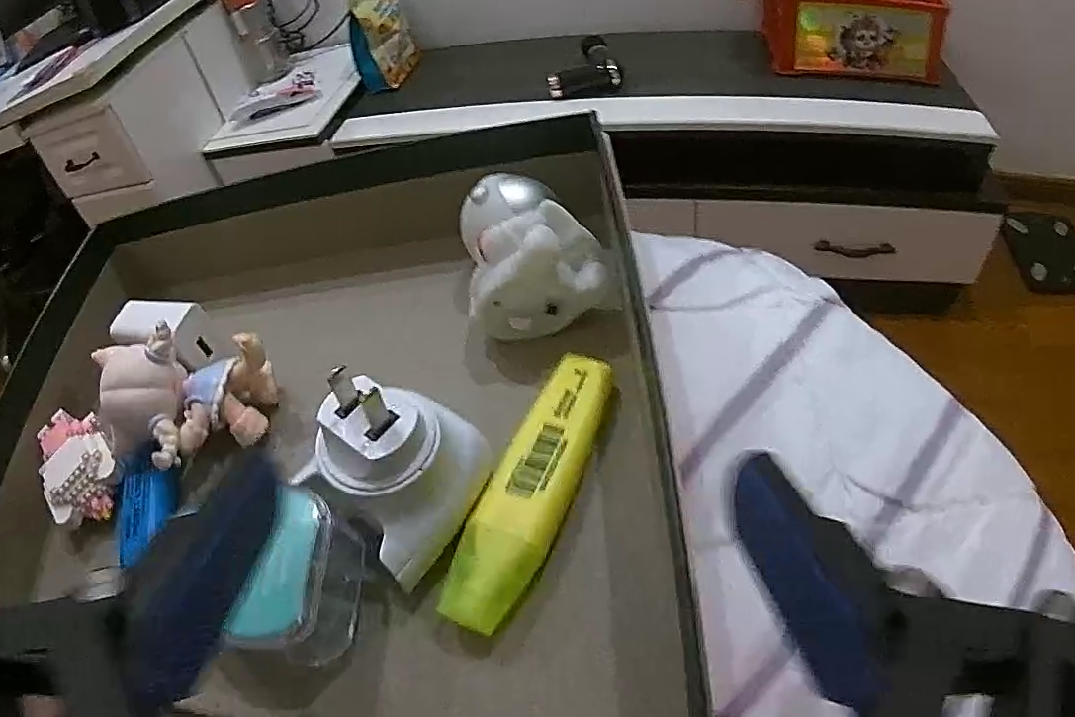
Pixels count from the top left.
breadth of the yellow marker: 2.7 cm.
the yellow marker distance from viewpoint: 18.2 cm.
